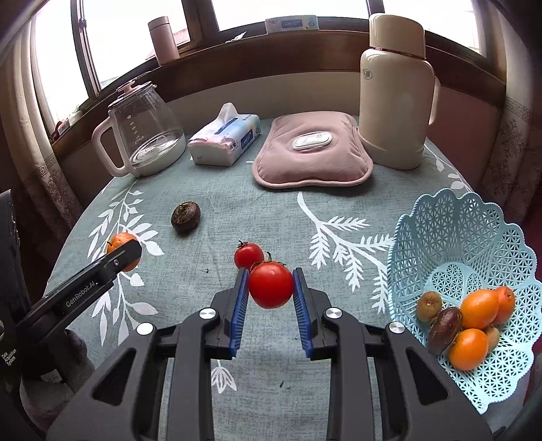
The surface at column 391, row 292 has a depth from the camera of 5 inches.
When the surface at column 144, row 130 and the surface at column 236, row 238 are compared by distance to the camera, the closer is the surface at column 236, row 238.
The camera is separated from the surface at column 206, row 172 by 13 inches.
